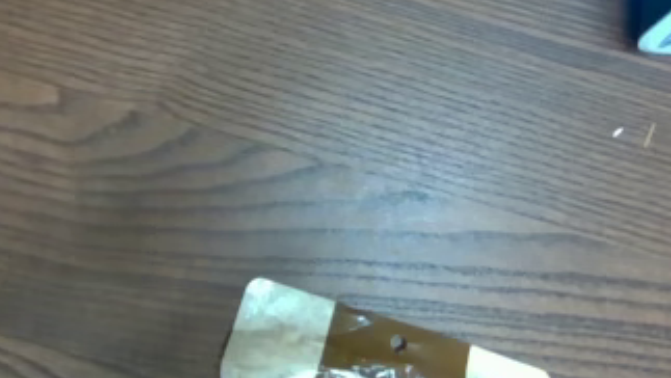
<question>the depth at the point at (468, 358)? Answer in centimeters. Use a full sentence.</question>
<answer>The image puts the point at (468, 358) at a depth of 33 cm.</answer>
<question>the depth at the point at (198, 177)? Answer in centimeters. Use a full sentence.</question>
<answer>The image puts the point at (198, 177) at a depth of 32 cm.</answer>
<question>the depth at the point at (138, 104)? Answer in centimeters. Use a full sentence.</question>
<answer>The image puts the point at (138, 104) at a depth of 32 cm.</answer>
